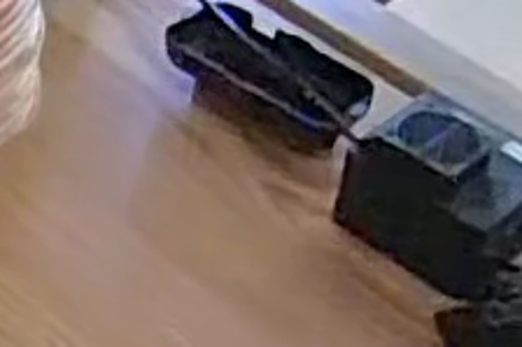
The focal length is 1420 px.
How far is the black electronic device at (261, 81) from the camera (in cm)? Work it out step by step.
Opposite edges: (175, 20), (363, 118)
True span ≈ 11.1 cm
Apparent span = sqrt((363 - 175)^2 + (118 - 20)^2) = 212 px
Depth = focal length * true span / apparent span = 1420 * 11.1 / 212 = 74.3 cm
